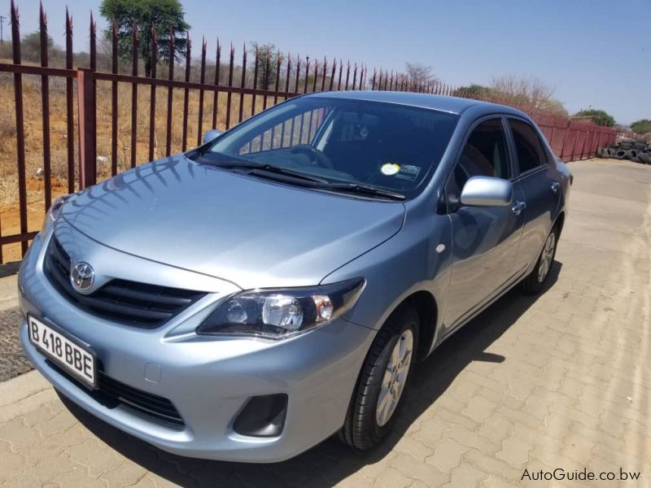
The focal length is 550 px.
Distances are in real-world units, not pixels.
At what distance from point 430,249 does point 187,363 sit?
1.27m

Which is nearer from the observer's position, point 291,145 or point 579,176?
point 291,145

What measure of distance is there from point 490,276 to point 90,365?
2.38m

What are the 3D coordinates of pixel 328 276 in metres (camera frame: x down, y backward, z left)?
(0.12, -2.07, -0.01)

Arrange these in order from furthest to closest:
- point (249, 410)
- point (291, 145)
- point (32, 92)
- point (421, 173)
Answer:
point (32, 92) > point (291, 145) > point (421, 173) > point (249, 410)

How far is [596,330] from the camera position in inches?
182

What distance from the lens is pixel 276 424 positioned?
201 cm

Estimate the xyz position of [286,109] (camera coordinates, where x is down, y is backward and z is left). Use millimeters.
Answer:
(-947, -3844, 272)

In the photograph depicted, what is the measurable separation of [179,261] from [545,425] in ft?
7.53

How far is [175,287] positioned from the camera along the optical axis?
77.9 inches

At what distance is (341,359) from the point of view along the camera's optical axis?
208cm

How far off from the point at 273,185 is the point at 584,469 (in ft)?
7.03

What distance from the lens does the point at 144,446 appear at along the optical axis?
2490 millimetres

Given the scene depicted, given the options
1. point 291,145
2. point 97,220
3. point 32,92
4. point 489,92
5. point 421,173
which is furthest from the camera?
point 489,92

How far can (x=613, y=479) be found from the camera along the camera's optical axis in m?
2.73

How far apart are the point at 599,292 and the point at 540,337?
1.81 m

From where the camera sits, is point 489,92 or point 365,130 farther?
point 489,92

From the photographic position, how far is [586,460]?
2836 mm

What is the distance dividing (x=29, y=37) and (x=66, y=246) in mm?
25125

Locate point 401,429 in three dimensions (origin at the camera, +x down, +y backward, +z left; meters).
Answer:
(0.97, -2.86, -0.40)

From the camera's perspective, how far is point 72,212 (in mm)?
2549

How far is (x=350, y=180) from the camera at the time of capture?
2.93 meters

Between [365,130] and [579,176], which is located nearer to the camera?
[365,130]
